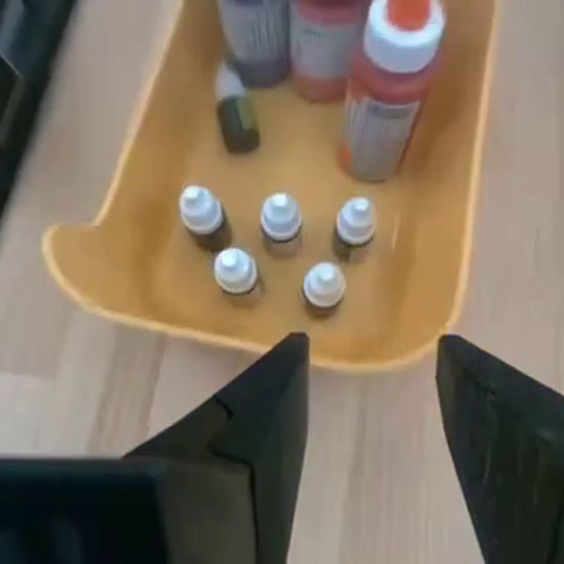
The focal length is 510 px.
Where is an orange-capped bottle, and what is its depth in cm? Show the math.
Pixel: (394, 65)
Opposite edges: (350, 81), (427, 95)
Span in pixels = sqrt((427 - 350)^2 + (95 - 81)^2) = 78 px
True span ≈ 3.0 cm
Distance = focal length * true span / span in pixels = 510 * 3.0 / 78 = 19.6 cm
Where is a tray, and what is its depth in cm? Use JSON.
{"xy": [129, 267], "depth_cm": 21.7}
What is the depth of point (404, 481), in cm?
21.9
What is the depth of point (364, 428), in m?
0.23
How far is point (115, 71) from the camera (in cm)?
27.7
